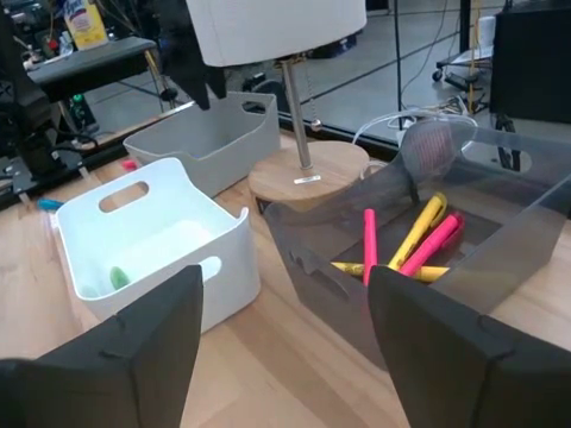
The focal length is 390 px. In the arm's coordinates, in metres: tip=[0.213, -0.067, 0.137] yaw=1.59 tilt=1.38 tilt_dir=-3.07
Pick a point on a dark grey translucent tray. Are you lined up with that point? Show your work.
Dark grey translucent tray: at (541, 226)
Going straight down, the gripper lands: below the image
Gap right in the image: about 0.160 m
Gap up in the image: about 0.128 m
Image right, in the arm's axes = (cos(yaw), sin(yaw)) = (cos(1.59), sin(1.59)) = (-0.019, 1.000)
Image up, in the arm's axes = (-sin(yaw), cos(yaw)) = (-1.000, -0.019)
Move = gap right * image right + gap up * image up = 0.160 * (-0.019, 1.000) + 0.128 * (-1.000, -0.019) = (-0.131, 0.158) m
New position = tip + move = (0.213, -0.067) + (-0.131, 0.158) = (0.082, 0.091) m
Distance to move = sqrt((-0.131)^2 + 0.158^2) = 0.205 m
Lined up (within 0.02 m)? 0.205 >= 0.02, so no
